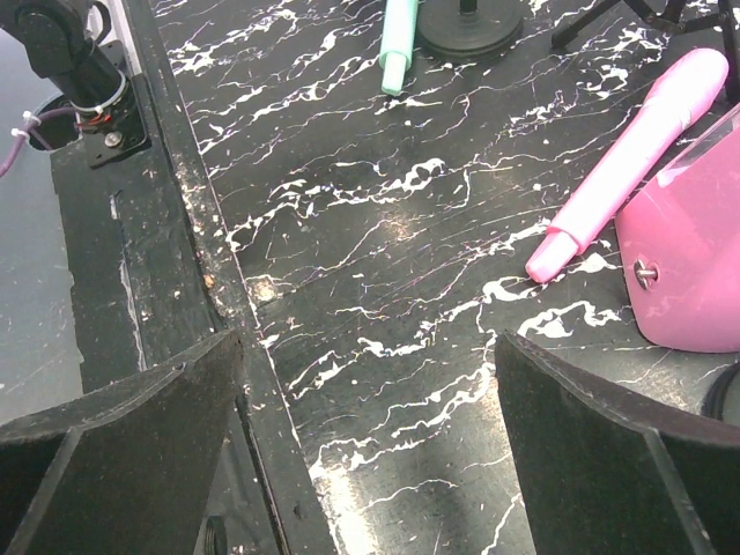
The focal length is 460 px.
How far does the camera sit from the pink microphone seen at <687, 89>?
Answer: 34.3 cm
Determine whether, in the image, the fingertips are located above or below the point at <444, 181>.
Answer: below
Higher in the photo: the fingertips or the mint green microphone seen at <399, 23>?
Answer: the mint green microphone seen at <399, 23>
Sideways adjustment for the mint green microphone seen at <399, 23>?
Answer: 2.9 cm to the right
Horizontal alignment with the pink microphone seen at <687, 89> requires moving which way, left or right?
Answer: right
